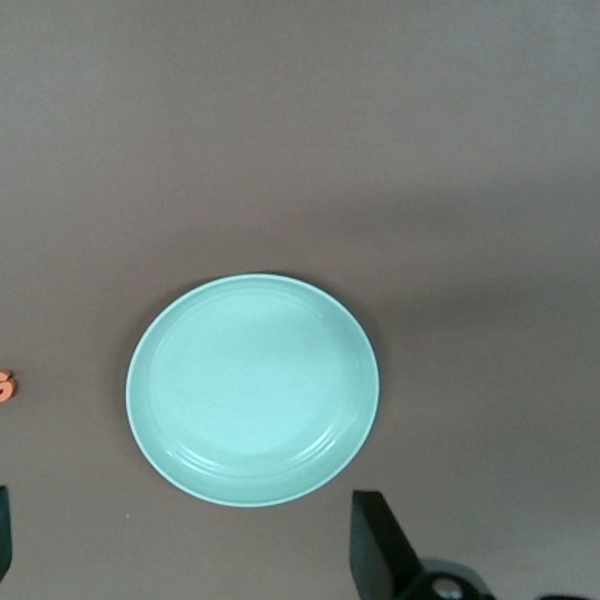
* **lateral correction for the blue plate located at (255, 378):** right
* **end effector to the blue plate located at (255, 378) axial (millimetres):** 305
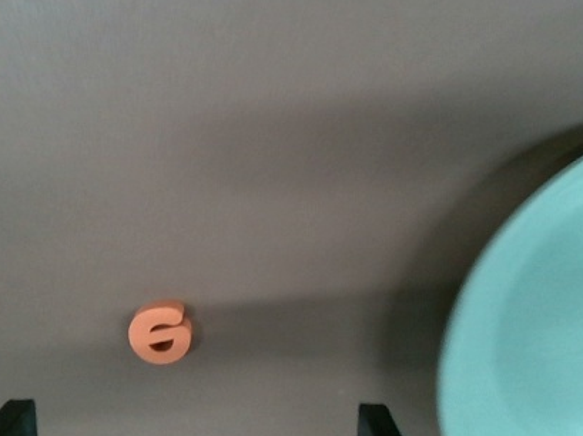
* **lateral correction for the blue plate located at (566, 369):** right
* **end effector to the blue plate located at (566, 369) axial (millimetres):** 59
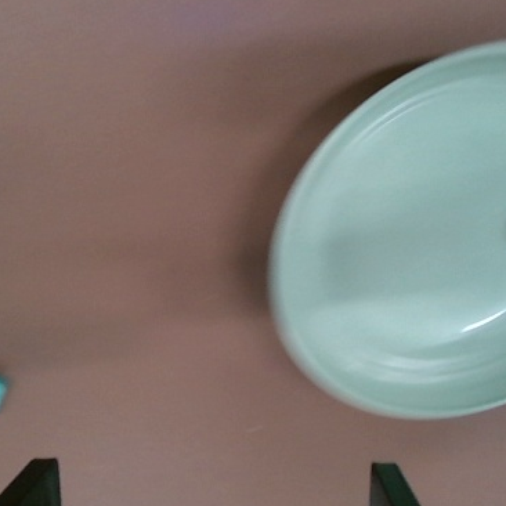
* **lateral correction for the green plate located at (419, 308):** right
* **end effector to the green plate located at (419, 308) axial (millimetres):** 138
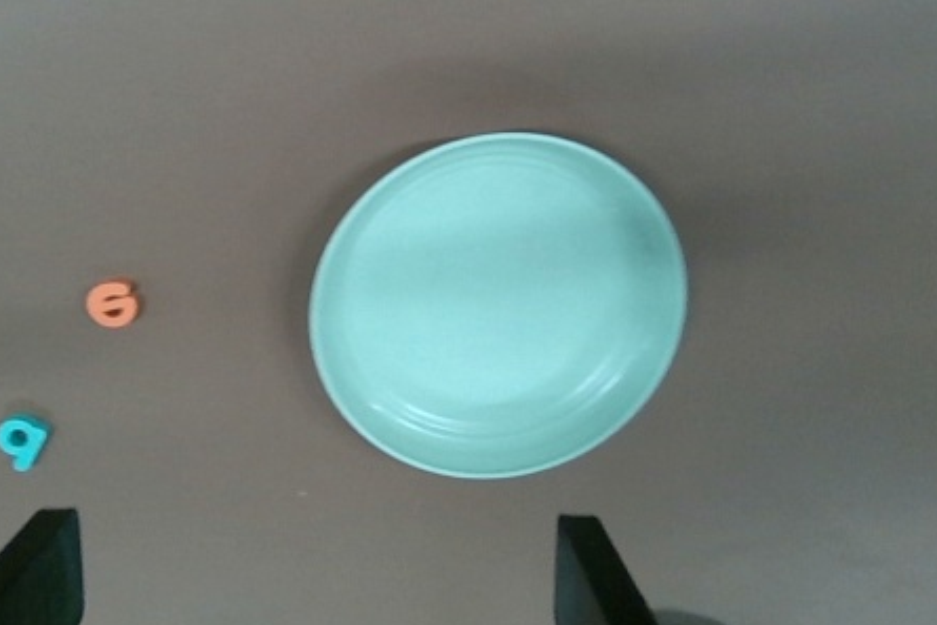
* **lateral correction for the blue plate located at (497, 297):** right
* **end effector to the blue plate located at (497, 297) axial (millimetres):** 284
